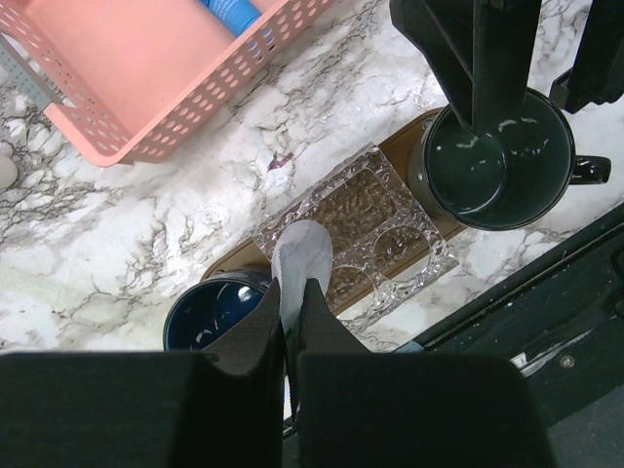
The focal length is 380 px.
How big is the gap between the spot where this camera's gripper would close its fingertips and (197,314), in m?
0.173

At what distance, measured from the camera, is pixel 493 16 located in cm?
9.9

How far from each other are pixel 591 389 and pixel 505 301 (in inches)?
4.52

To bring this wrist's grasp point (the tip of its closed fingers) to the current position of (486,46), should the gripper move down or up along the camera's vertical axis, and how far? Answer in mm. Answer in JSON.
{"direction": "up", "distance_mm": 73}

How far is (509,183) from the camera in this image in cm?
29.7

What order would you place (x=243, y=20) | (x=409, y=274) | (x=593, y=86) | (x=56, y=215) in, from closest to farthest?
(x=593, y=86) → (x=409, y=274) → (x=243, y=20) → (x=56, y=215)

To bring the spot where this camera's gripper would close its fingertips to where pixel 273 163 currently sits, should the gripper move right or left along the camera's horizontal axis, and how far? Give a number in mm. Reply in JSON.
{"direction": "left", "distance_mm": 32}

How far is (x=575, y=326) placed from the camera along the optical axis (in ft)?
1.152

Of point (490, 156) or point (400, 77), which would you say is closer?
point (490, 156)

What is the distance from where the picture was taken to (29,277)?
1.244 ft

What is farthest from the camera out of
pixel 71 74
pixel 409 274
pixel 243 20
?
pixel 71 74

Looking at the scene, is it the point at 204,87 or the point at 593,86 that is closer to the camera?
the point at 593,86

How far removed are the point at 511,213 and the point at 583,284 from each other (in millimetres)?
164

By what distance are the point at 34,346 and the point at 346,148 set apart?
0.371 m

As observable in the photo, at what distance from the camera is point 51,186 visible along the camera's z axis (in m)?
0.369

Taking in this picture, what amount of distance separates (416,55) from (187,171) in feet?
0.770

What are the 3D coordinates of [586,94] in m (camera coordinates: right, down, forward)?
(0.080, -0.043, 0.112)

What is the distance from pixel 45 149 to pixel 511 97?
40.7 centimetres

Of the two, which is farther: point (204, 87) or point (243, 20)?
point (243, 20)

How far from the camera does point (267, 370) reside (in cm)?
7.3

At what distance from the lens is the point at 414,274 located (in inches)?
9.89

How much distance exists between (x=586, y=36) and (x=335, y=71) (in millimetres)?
268

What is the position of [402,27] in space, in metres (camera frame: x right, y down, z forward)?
(0.038, -0.093, 0.166)

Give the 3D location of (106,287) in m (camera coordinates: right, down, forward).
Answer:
(-0.206, 0.048, 0.375)

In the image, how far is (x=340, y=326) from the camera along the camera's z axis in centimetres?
9.6

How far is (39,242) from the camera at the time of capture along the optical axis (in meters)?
0.375

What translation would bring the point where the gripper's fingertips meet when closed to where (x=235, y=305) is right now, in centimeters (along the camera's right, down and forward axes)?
(-6.3, 4.0, 18.7)
